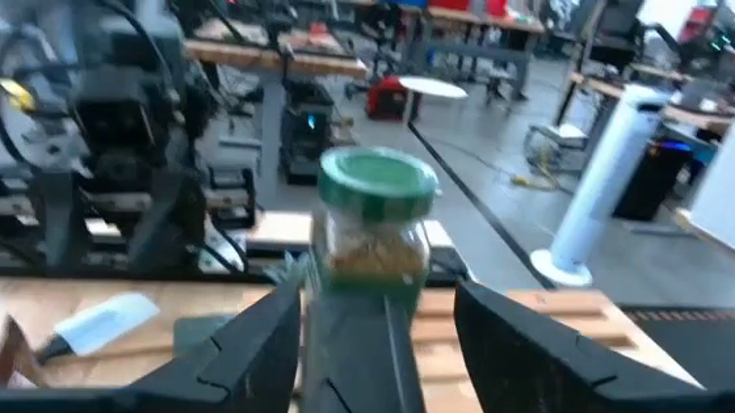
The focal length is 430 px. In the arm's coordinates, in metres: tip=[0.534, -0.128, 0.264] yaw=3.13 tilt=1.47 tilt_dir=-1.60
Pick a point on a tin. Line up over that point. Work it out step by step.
Tin: at (360, 380)
Where the gripper would land: (371, 345)
Gap right in the picture ≈ -0.004 m
Gap up in the picture ≈ -0.015 m
Picture right, in the arm's axes = (cos(yaw), sin(yaw)) = (cos(3.13), sin(3.13)) = (-1.000, 0.012)
Picture up, in the arm's axes = (-sin(yaw), cos(yaw)) = (-0.012, -1.000)
Move = gap right · picture right + gap up · picture up = -0.004 · (-1.000, 0.012) + (-0.015) · (-0.012, -1.000) = (0.004, 0.015) m
New position = tip + move = (0.534, -0.128) + (0.004, 0.015) = (0.538, -0.113) m
Distance to move = √(0.004² + 0.015²) = 0.016 m
Lined up to begin with (within 0.02 m)? 0.016 < 0.02, so yes
